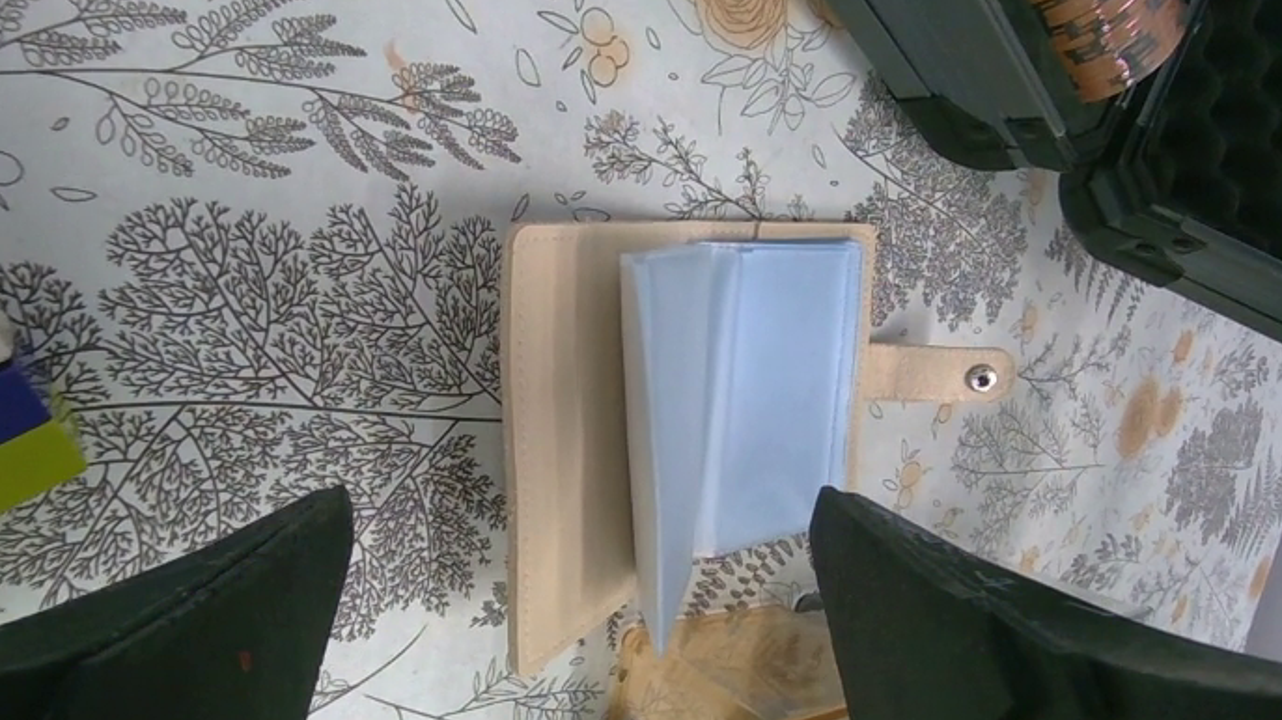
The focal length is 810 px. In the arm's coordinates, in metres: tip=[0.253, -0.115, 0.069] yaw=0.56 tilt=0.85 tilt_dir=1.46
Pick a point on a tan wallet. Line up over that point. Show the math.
Tan wallet: at (568, 476)
Spot straight below the gripper: (445, 435)
Error right in the picture ≈ 0.020 m
Error up in the picture ≈ -0.007 m
Picture right, in the arm's axes = (cos(yaw), sin(yaw)) = (cos(0.56), sin(0.56)) = (0.847, 0.531)
Picture up, in the arm's axes = (-sin(yaw), cos(yaw)) = (-0.531, 0.847)
Move = error right * picture right + error up * picture up = 0.020 * (0.847, 0.531) + (-0.007) * (-0.531, 0.847) = (0.021, 0.005) m
New position = tip + move = (0.253, -0.115) + (0.021, 0.005) = (0.274, -0.110) m
Length of the move = sqrt(0.021^2 + 0.005^2) = 0.022 m
Lined up to begin with (within 0.02 m)? 0.022 >= 0.02, so no
